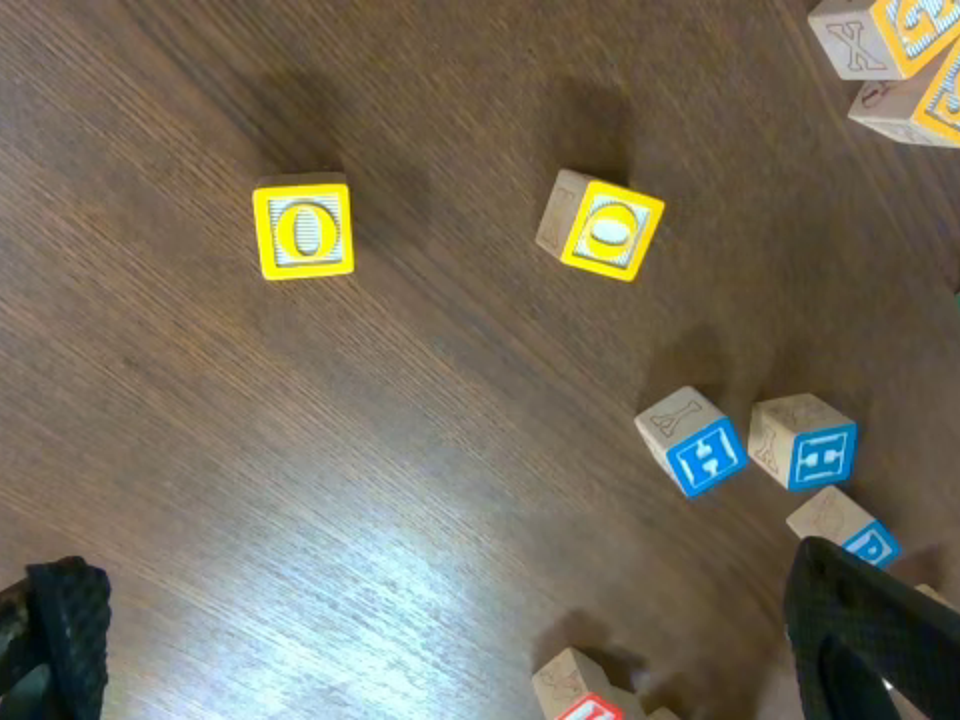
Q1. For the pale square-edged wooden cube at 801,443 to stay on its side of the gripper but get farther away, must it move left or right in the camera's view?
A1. right

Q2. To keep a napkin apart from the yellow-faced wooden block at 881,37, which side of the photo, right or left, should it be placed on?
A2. left

